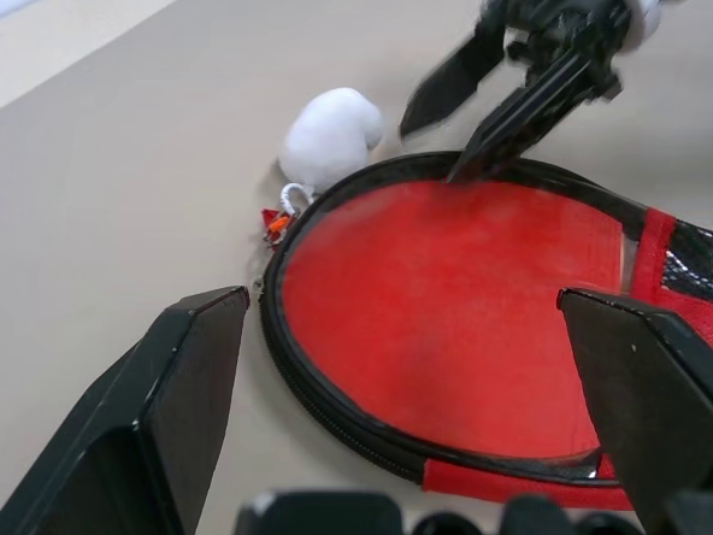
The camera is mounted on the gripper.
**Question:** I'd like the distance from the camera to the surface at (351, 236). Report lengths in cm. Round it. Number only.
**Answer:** 24

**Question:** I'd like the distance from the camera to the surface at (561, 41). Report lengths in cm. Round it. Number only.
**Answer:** 20

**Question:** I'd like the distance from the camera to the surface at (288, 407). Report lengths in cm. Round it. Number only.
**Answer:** 20

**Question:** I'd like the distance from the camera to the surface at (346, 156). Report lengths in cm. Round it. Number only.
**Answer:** 29

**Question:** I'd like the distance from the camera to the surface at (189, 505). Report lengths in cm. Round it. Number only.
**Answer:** 7

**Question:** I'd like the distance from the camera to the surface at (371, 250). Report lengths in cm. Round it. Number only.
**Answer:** 24

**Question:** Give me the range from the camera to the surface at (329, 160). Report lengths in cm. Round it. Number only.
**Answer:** 28

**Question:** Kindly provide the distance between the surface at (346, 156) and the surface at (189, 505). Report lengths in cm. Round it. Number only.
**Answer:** 24

